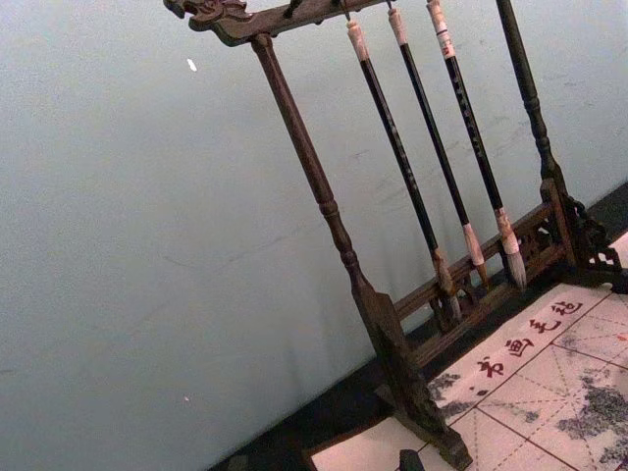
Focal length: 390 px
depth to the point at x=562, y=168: 0.48 m
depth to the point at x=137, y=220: 0.32 m
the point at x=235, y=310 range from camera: 0.36 m
